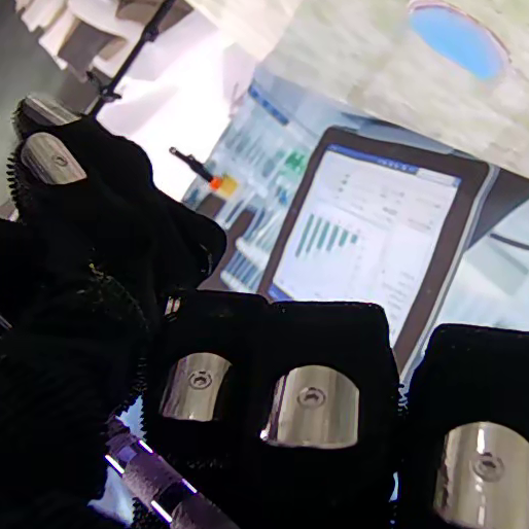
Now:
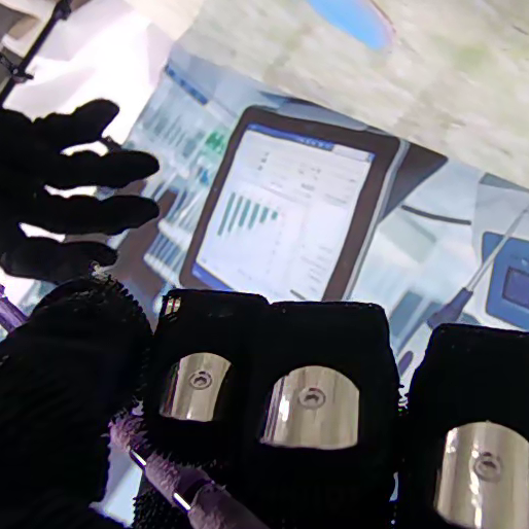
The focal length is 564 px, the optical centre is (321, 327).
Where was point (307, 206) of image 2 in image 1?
[388, 230]
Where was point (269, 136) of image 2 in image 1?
[350, 157]
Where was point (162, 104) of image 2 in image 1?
[244, 124]
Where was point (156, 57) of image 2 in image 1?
[235, 76]
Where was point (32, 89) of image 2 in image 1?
[119, 107]
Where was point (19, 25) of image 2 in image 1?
[109, 46]
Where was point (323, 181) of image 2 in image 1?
[406, 205]
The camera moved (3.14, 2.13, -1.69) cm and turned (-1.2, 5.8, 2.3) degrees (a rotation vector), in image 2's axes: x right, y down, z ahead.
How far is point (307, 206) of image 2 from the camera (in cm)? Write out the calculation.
Same point in image 1: (388, 230)
Lens distortion: small
With the camera's turn undone = (388, 230) rotated by (1.2, -5.8, -2.3) degrees = (327, 217)
Shift in x = 327 - 307 = 20 px
Pixels from centre = 327 - 321 = 6 px
Depth = (focal length · move right - pixels from centre · move ahead) / shift = (564 · 3.14 - 6 · (-1.69)) / 20 = (1770.96 - (-10.14)) / 20 = 1781.1 / 20 = 89.1 cm
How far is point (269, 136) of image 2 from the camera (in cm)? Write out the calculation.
Same point in image 1: (350, 157)
Lens distortion: small
With the camera's turn undone = (350, 157) rotated by (1.2, -5.8, -2.3) degrees = (286, 144)
Shift in x = 286 - 269 = 17 px
Pixels from centre = 286 - 321 = -35 px
Depth = (focal length · move right - pixels from centre · move ahead) / shift = (564 · 3.14 - (-35) · (-1.69)) / 17 = (1770.96 - 59.15) / 17 = 1711.81 / 17 = 100.7 cm
